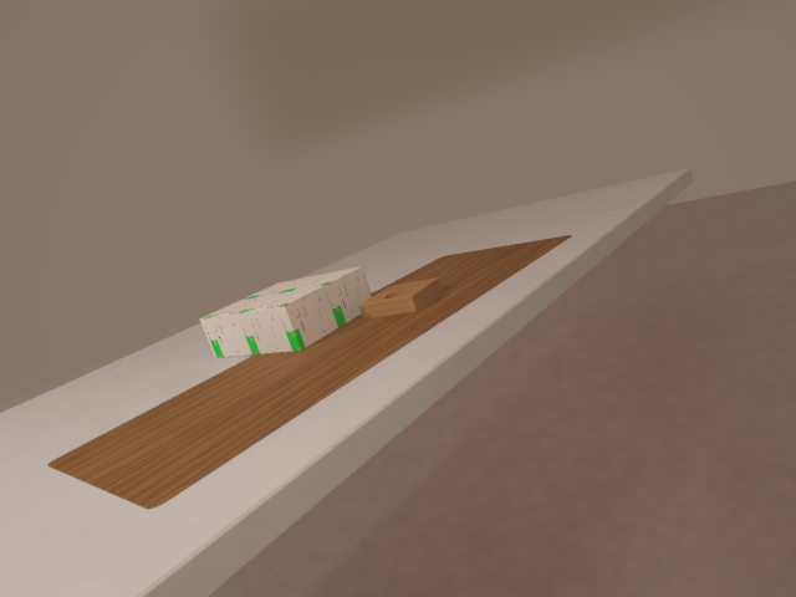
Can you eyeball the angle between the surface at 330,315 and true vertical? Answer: about 0°
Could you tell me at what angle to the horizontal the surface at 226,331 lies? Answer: about 90°
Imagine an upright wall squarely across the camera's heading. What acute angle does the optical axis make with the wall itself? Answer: about 78°
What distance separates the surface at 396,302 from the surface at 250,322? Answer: about 18.3 centimeters
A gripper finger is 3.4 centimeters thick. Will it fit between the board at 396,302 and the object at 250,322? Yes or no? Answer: no
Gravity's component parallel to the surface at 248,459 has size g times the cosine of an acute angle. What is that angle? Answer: about 90°
